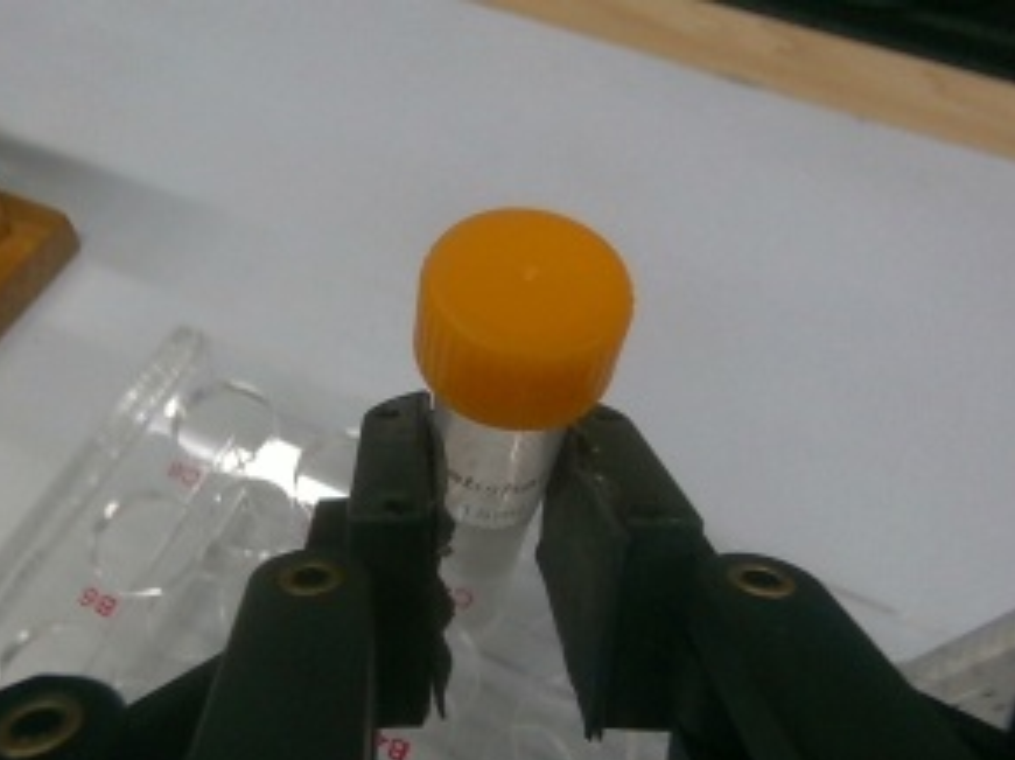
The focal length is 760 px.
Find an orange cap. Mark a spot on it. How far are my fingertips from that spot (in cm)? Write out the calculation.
Where the fingertips would meet: at (475, 463), depth ≈ 11.2 cm
Orange cap: at (526, 288), depth ≈ 7.1 cm
Forward = object depth - fingertip depth = 7.1 - 11.2 = -4.1 cm
Right of the fingertips ≈ 0.2 cm
Down from the fingertips ≈ -1.9 cm
Straight-line distance = √(forward² + right² + down²) = √((-4.1)² + 0.2² + (-1.9)²) = 4.5 cm
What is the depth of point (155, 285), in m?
0.242
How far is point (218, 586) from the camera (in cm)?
18.8
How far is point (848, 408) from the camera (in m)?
0.229
